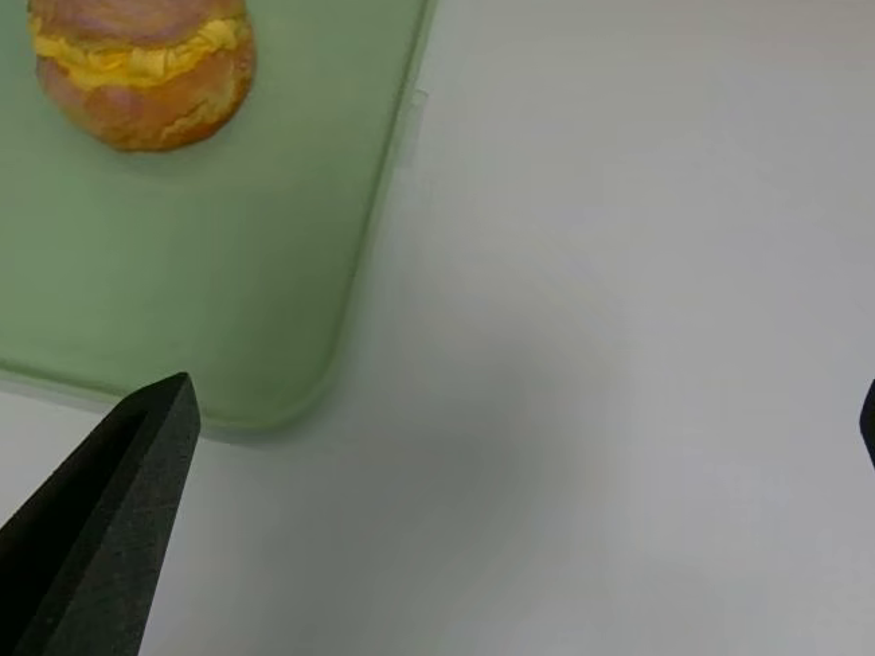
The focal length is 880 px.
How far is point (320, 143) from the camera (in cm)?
31.4
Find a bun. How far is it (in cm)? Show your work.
Pixel: (144, 43)
Endpoints: (35, 50), (254, 50)
Apparent size = 254 - 35 = 219 px
Real size ≈ 7.0 cm
Distance = focal length · real size / apparent size = 880 · 7.0 / 219 = 28.1 cm
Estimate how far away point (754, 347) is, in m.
0.299
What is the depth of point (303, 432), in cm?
29.9
